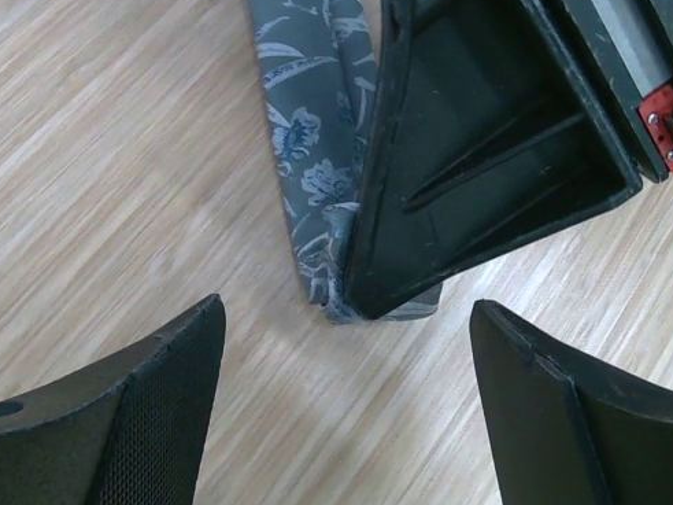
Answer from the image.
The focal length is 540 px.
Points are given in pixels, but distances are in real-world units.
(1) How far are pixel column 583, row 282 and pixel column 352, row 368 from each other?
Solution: 98 mm
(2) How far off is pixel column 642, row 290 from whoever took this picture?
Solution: 211 mm
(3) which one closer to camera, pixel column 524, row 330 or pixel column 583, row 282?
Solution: pixel column 524, row 330
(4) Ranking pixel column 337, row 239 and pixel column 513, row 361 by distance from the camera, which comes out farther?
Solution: pixel column 337, row 239
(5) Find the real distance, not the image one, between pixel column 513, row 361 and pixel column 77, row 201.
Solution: 157 mm
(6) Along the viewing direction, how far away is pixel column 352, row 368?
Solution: 193 mm
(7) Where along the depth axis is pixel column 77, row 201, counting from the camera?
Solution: 193 mm
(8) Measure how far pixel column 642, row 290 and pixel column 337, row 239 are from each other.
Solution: 138 mm
